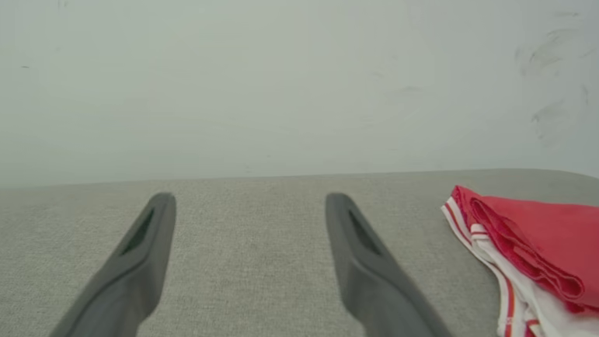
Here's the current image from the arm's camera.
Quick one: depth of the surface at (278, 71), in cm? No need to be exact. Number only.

62

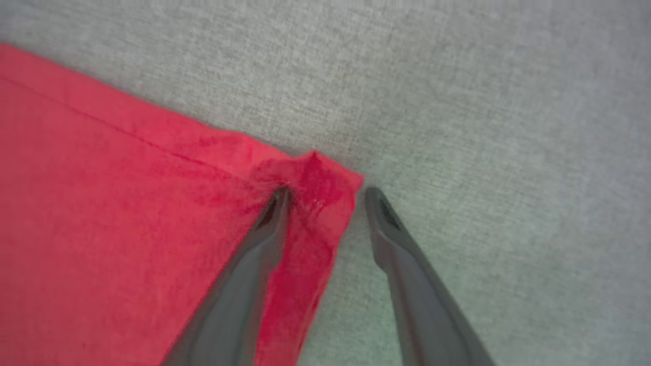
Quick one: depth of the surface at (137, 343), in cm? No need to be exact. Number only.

10

